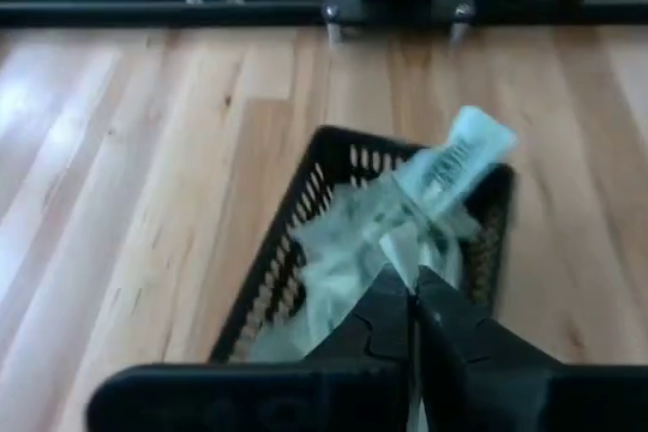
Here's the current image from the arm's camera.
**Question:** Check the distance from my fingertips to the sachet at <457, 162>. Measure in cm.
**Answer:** I'd put it at 11.1cm.

